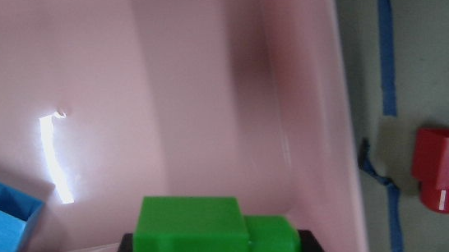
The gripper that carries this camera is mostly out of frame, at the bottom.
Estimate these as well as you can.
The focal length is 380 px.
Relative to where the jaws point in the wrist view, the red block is 0.022 m up.
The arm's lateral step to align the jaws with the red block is 0.152 m right.
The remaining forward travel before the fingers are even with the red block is 0.100 m.
